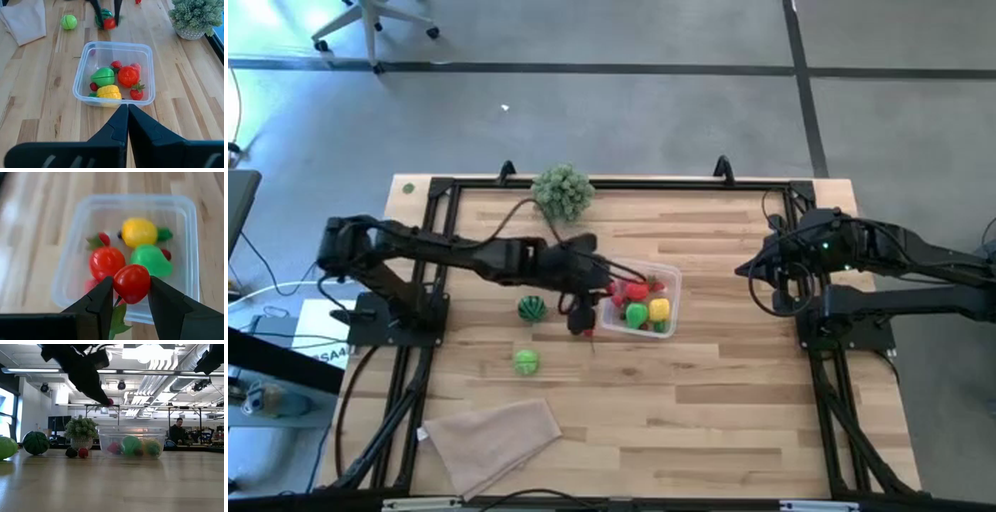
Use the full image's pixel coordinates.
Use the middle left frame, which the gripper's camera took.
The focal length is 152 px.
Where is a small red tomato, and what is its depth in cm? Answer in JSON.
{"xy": [132, 283], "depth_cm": 9.3}
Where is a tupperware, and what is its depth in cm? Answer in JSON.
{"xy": [186, 273], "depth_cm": 23.6}
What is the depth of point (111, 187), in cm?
33.4
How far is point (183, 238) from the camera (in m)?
0.260
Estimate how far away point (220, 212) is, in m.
0.271
